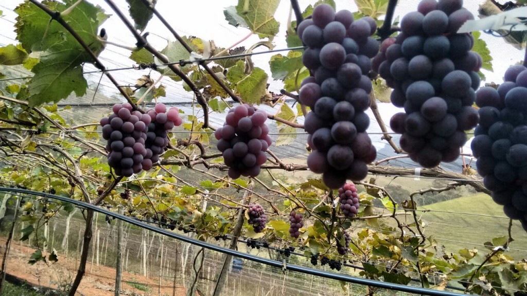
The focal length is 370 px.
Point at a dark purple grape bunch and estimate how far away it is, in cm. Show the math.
Pixel: (337, 92)
Opposite edges: (329, 5), (340, 186)
Size in pixels = √((340 − 329)² + (186 − 5)²) = 181 px
Actual size ≈ 18.5 cm
Depth = focal length × actual size / size in pixels = 370 × 18.5 / 181 = 37.8 cm
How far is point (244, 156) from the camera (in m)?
0.538
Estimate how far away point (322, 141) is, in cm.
36.9
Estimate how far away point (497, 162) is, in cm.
38.3
